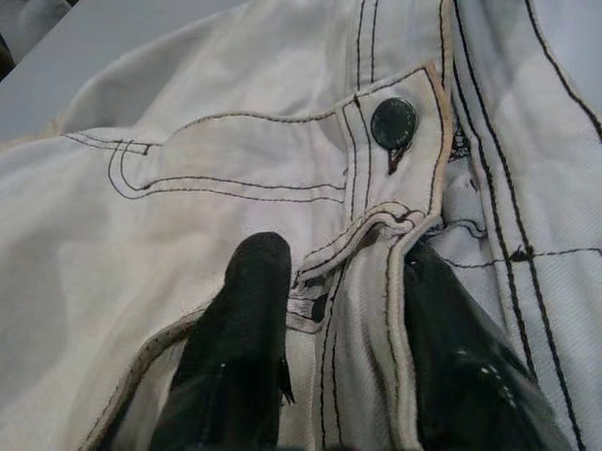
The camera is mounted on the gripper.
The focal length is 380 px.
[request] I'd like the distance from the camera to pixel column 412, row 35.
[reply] Maybe 10.8 cm.
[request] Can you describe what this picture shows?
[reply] Two black gripper fingers are at a pale denim-like garment with dark stitching and a dark round button.
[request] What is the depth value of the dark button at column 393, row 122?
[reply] That's 10.6 cm.
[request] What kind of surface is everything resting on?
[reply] It appears to be a plain, smooth grey surface.
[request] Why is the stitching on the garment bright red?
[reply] It isn't red; the stitching is dark.
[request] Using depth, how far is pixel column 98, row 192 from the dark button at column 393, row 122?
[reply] Just about 11.9 cm.
